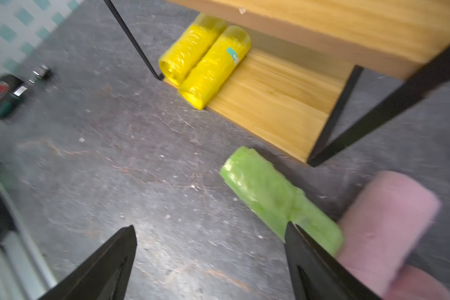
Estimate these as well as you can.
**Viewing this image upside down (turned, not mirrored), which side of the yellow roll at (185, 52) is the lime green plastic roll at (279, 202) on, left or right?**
left

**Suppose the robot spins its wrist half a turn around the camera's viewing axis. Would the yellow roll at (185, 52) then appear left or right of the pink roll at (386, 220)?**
right

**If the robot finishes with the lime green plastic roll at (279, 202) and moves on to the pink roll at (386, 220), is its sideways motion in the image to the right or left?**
right

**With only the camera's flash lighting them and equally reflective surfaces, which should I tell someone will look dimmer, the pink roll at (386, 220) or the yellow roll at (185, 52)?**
the yellow roll

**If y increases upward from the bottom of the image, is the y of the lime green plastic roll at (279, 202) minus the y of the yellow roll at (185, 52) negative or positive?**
negative

